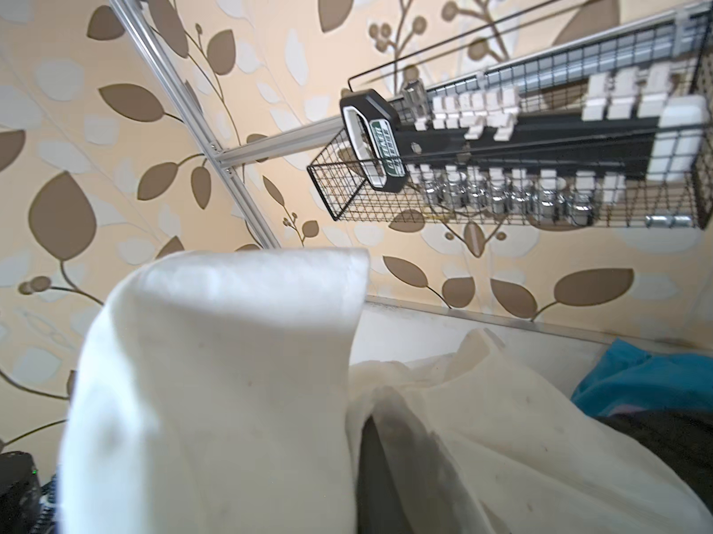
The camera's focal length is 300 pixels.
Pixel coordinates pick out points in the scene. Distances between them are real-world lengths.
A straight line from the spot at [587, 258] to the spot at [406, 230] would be 28.6 centimetres long.
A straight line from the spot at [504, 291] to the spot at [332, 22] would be 50.8 centimetres long.
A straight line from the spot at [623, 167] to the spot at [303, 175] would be 54.0 centimetres long.
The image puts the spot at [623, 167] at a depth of 22.5 centimetres.
